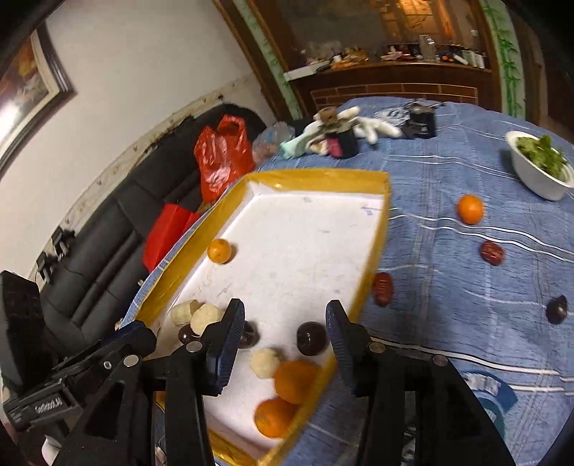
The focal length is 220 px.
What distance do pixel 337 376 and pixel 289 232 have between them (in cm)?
18.2

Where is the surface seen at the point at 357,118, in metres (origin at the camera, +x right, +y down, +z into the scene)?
(0.137, -0.238, 0.338)

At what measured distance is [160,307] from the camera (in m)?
0.255

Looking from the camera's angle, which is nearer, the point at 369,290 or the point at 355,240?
the point at 369,290

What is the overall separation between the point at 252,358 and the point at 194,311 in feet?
0.310

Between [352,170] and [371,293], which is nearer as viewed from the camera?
[371,293]

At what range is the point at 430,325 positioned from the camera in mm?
143

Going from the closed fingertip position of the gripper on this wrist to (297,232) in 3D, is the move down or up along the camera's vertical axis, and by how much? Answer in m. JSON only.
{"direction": "up", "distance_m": 0.055}

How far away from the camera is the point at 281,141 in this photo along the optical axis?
1.025 meters

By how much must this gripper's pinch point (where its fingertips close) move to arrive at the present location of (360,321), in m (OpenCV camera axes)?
(0.066, 0.028, 0.047)

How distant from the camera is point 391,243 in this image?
212mm

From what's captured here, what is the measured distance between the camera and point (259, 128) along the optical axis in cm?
130.3

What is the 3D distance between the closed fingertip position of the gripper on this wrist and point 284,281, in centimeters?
10.5

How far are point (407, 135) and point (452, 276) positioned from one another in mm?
289

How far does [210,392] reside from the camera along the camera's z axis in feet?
0.207

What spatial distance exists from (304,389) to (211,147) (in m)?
0.917

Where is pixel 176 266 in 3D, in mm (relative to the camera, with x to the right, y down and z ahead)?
(-145, 26, 273)

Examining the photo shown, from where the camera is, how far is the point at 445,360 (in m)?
0.064

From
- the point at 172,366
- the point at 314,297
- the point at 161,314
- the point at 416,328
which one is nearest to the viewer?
the point at 172,366

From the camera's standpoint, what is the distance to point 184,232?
0.784 meters

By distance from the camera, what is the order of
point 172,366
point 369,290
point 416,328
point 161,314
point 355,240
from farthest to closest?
1. point 161,314
2. point 355,240
3. point 369,290
4. point 416,328
5. point 172,366

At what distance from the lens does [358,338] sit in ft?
0.287

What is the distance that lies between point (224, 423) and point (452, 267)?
0.259m

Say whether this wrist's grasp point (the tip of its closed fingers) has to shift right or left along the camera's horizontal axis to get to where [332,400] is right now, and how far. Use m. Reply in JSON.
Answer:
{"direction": "right", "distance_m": 0.037}

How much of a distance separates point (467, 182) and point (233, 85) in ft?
5.663

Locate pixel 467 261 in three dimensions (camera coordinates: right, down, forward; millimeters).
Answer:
(181, 14, 159)

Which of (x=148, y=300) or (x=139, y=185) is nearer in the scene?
(x=148, y=300)
